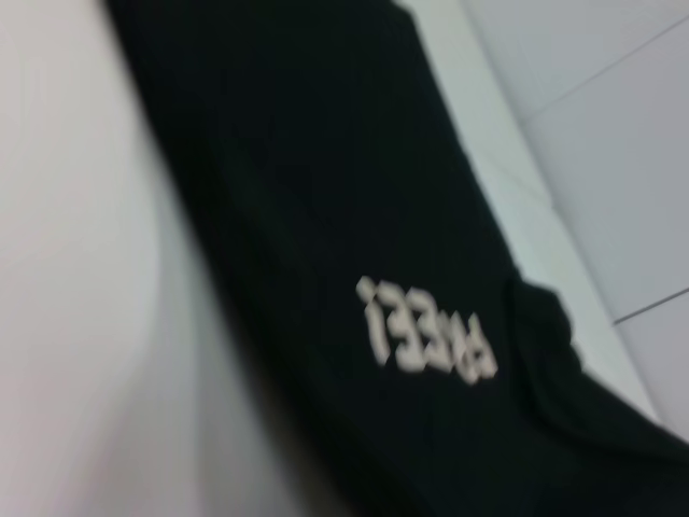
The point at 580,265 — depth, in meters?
Depth: 1.00 meters.
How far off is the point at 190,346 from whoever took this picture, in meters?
0.25 meters.
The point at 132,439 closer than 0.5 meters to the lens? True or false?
True.
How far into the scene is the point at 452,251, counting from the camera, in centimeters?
Maybe 52 centimeters.
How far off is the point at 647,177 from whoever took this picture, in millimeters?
Close to 1003 millimeters.
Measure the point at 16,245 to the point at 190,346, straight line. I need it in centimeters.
They're about 7 centimeters apart.
